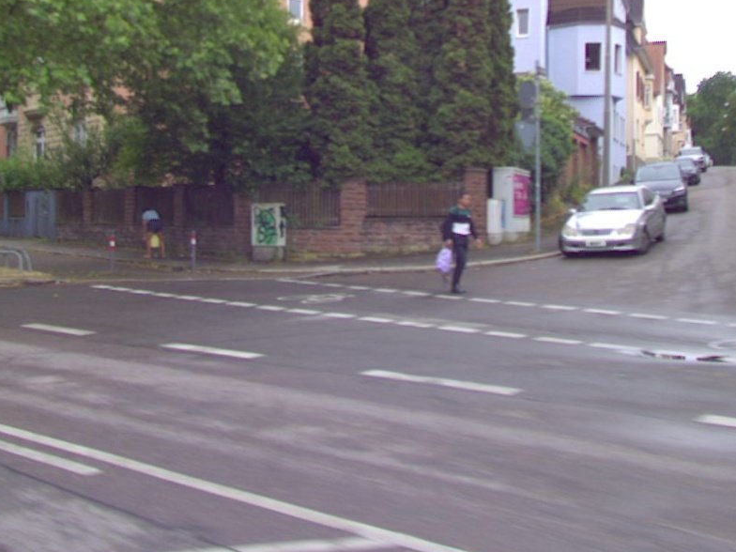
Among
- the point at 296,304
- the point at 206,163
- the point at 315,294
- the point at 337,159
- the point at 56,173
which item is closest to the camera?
the point at 296,304

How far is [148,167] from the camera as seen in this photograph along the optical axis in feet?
87.0

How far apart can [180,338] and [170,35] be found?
1037 centimetres

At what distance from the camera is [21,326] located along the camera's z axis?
12.3 m

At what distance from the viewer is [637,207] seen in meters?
21.1

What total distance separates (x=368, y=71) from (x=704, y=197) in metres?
20.7

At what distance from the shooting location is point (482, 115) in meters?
22.4

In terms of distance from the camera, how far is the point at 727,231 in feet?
78.5

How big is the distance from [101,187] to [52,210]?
3.78 metres

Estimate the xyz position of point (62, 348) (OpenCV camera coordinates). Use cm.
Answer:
(-338, 78, 1029)

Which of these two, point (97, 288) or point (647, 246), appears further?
point (647, 246)

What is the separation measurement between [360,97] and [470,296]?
7.63 metres

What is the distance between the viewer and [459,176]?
22.5 m

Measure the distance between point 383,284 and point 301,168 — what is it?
597 centimetres

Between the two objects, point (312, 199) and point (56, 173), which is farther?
point (56, 173)

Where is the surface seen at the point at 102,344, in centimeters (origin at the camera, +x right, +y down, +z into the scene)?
(-301, 74, 1056)

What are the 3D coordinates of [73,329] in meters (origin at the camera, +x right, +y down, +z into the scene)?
(-3.82, 0.66, 12.01)

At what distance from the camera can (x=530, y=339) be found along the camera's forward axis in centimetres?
1075

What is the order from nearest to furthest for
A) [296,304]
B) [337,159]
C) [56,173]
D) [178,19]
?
1. [296,304]
2. [178,19]
3. [337,159]
4. [56,173]

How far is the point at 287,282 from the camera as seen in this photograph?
18136 mm

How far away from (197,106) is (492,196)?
311 inches

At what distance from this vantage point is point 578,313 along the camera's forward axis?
13.3 m
